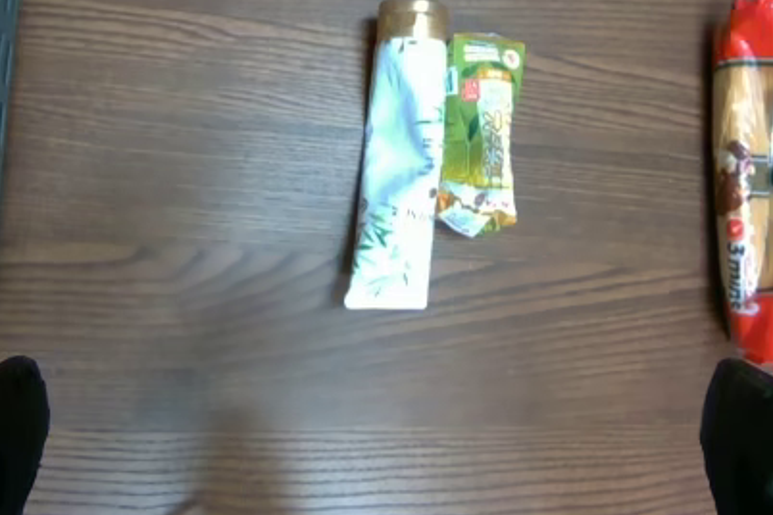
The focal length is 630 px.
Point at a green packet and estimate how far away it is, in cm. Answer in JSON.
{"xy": [483, 56], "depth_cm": 43.2}
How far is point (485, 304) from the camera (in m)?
0.47
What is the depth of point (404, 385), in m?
0.45
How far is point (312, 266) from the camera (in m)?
0.44
